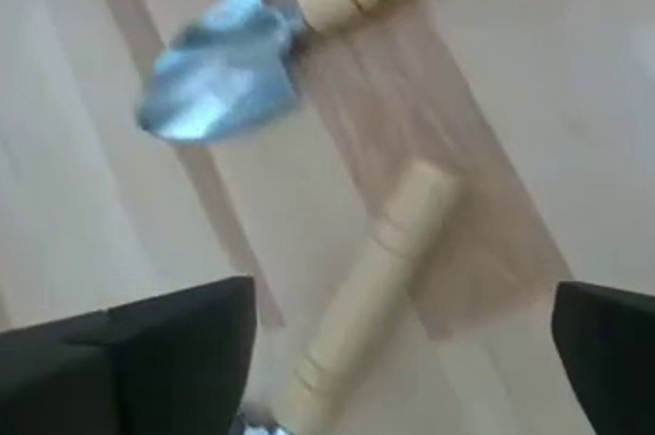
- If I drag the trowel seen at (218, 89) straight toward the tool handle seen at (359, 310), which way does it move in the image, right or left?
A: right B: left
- A
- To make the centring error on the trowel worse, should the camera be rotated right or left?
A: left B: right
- B
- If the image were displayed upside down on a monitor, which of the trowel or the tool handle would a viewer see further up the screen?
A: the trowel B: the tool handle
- B
